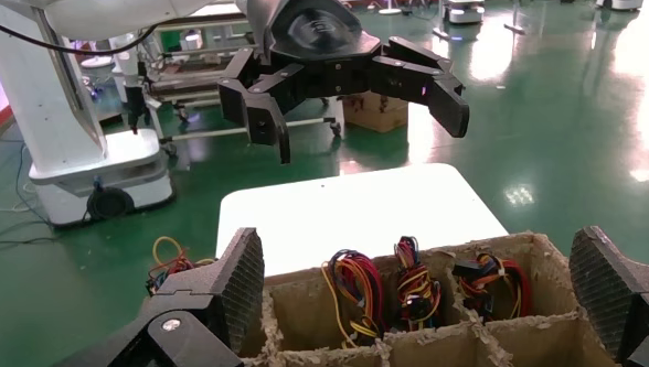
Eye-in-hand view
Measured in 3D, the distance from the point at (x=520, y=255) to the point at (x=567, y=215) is 2.1 m.
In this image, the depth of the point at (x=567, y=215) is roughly 2.3 m.
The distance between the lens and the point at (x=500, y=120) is 3.3 m.
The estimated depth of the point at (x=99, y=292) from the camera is 2.2 m.
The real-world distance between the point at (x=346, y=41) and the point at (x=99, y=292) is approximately 2.2 m.
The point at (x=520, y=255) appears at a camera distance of 0.5 m.
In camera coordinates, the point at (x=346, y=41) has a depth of 0.3 m.
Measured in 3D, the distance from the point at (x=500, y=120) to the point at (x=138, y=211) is 2.4 m.
